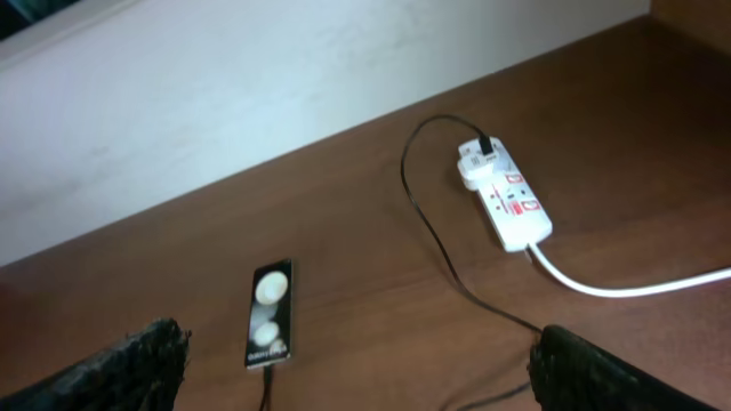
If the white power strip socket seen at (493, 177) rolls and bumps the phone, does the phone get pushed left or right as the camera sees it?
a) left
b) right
a
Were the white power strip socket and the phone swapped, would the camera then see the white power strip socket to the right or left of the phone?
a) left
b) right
a
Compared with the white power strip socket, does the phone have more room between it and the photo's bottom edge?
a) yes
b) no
b
